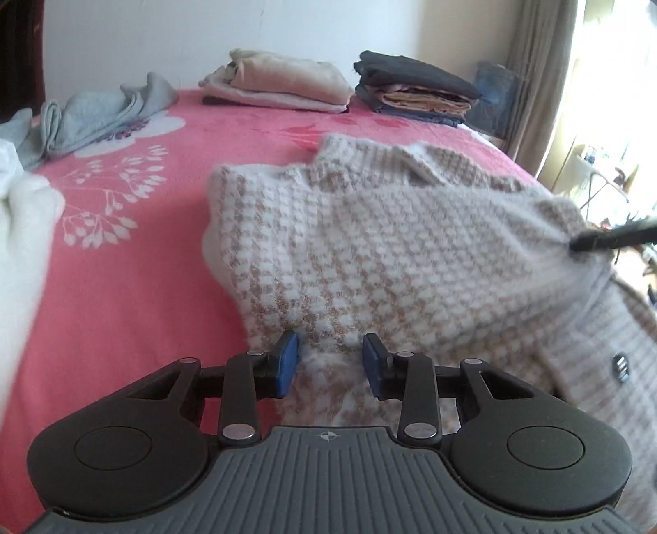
- Depth check: which is nearer the camera, the surface at (388, 170) or the surface at (160, 359)?
= surface at (160, 359)
- Please report how much more distance separates the camera from the surface at (526, 308) than from the surface at (478, 421). I need it in centimeters. Digits only.
= 12.0
- How far away does the surface at (212, 347) sit from the point where this was shot, in centimeters? Digits only.
= 16.0
